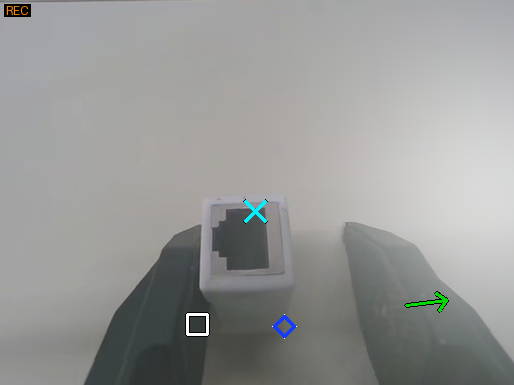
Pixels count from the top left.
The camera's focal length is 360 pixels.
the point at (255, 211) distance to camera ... 3.1 in
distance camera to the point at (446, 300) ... 2.5 in
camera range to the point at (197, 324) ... 2.8 in
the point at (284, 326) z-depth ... 3.6 in
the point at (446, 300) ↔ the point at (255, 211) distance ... 1.6 in
